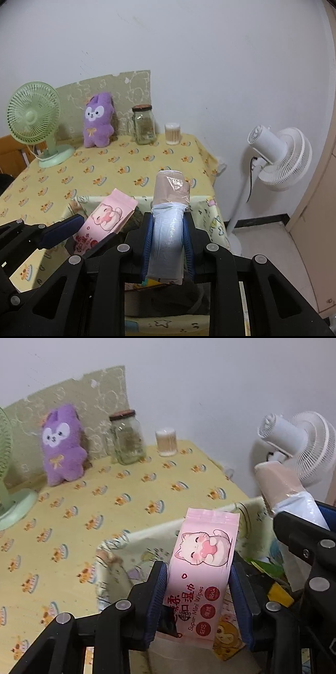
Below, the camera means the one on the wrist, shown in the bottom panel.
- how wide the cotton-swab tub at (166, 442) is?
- It measures about 2.2 in.
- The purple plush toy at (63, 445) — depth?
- That's 16.9 in.
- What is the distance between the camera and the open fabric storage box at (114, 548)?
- Depth: 6.3 in.
